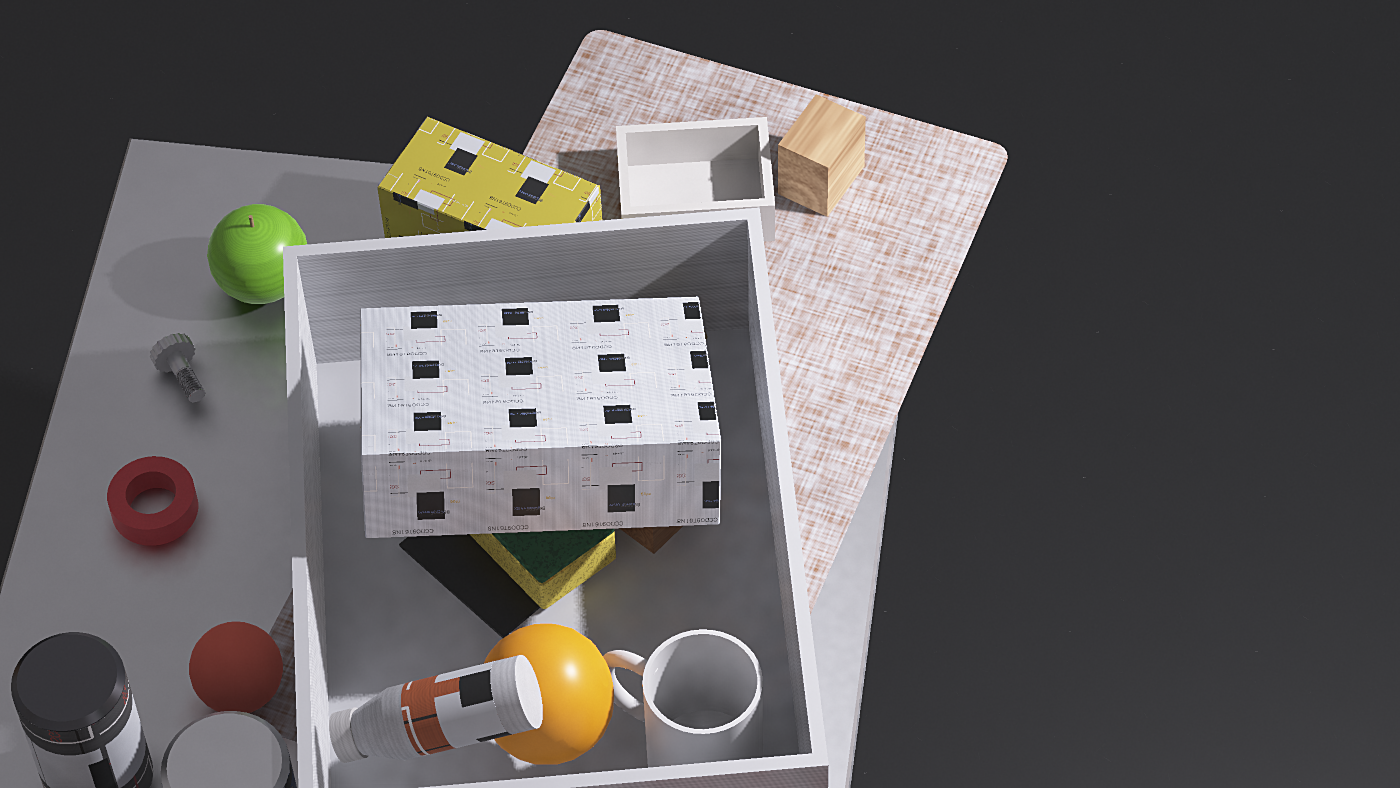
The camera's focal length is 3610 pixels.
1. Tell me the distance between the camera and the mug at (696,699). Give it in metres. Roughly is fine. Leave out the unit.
2.2
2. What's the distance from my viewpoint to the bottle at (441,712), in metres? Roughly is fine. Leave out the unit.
2.0
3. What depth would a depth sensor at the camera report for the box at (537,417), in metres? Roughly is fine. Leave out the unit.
2.1
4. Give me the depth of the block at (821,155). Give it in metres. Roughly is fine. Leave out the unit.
2.4
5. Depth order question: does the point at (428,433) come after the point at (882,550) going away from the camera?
no
